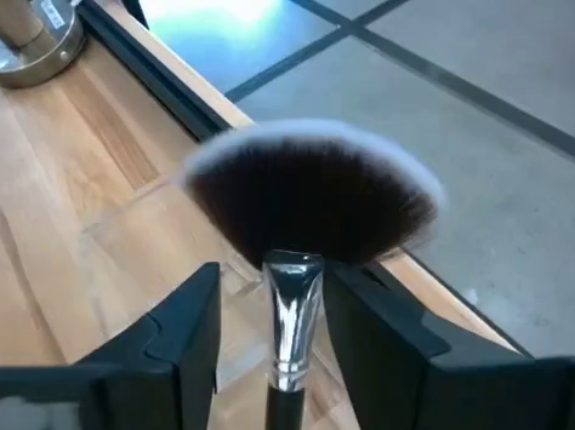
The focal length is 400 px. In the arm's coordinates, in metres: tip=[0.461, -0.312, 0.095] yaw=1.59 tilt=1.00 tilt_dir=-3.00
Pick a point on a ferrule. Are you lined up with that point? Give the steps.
Ferrule: at (294, 302)
Going straight down, the gripper lands at: (279, 282)
Gap right in the image ≈ 0.004 m
Gap up in the image ≈ -0.005 m
Image right, in the arm's axes = (cos(yaw), sin(yaw)) = (cos(1.59), sin(1.59)) = (-0.019, 1.000)
Image up, in the arm's axes = (-sin(yaw), cos(yaw)) = (-1.000, -0.019)
Move = gap right × image right + gap up × image up = 0.004 × (-0.019, 1.000) + (-0.005) × (-1.000, -0.019) = (0.005, 0.004) m
Goal = tip + move = (0.461, -0.312) + (0.005, 0.004) = (0.466, -0.308) m
Length of the move = √(0.005² + 0.004²) = 0.006 m
Lined up (within 0.02 m)? 0.006 < 0.02, so yes
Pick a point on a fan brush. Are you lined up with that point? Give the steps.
Fan brush: at (311, 207)
Going straight down, the gripper lands at: (279, 282)
Gap right in the image ≈ 0.010 m
Gap up in the image ≈ 0.015 m
Image right, in the arm's axes = (cos(yaw), sin(yaw)) = (cos(1.59), sin(1.59)) = (-0.019, 1.000)
Image up, in the arm's axes = (-sin(yaw), cos(yaw)) = (-1.000, -0.019)
Move = gap right × image right + gap up × image up = 0.010 × (-0.019, 1.000) + 0.015 × (-1.000, -0.019) = (-0.015, 0.010) m
Goal = tip + move = (0.461, -0.312) + (-0.015, 0.010) = (0.446, -0.302) m
Length of the move = √((-0.015)² + 0.010²) = 0.018 m
Lined up (within 0.02 m)? 0.018 < 0.02, so yes
